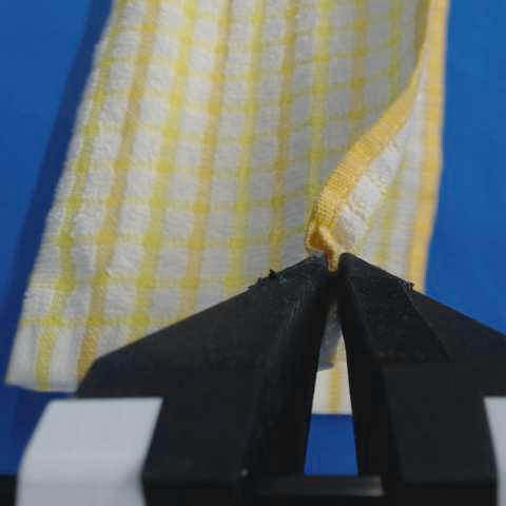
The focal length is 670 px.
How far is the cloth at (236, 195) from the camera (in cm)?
24.4
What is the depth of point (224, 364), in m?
0.085
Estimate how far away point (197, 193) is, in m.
0.230
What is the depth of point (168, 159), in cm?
22.9
